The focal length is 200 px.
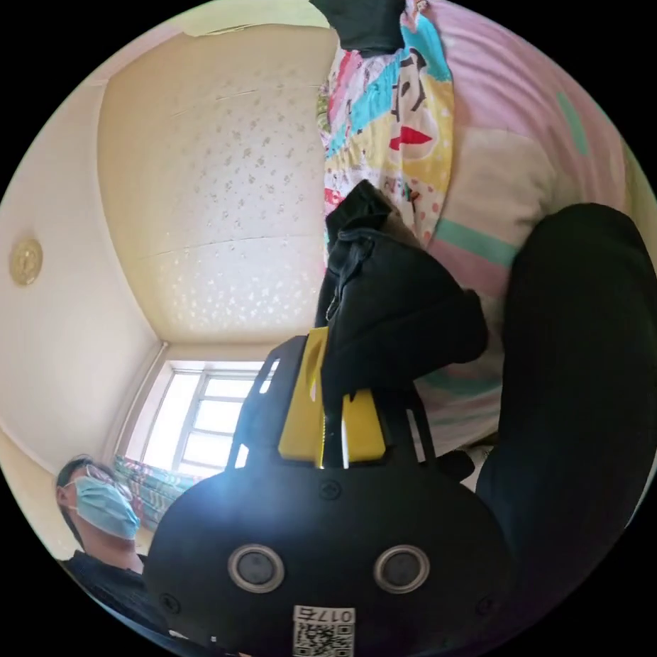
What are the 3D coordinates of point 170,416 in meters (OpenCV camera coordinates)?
(-2.300, 1.253, 2.159)

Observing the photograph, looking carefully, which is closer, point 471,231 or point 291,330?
point 471,231

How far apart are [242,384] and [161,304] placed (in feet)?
5.702

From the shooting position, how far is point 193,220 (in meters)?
1.683

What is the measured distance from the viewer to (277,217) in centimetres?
180.2

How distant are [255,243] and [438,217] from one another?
2.168 metres

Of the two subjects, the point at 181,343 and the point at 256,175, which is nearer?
the point at 256,175

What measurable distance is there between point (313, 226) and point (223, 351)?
2.195 meters

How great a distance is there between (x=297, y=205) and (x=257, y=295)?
1.189m

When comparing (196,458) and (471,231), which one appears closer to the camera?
(471,231)

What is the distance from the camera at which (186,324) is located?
2597 millimetres

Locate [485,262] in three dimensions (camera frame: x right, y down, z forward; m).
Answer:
(0.136, -0.058, 0.135)

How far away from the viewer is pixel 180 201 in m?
1.518

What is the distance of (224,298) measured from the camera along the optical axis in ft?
7.802

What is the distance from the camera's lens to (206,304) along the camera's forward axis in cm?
240.5

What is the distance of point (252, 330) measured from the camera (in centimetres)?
275.3

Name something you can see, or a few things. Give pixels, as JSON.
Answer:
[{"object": "pants", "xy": [393, 308]}]

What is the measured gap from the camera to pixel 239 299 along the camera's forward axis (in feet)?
7.898
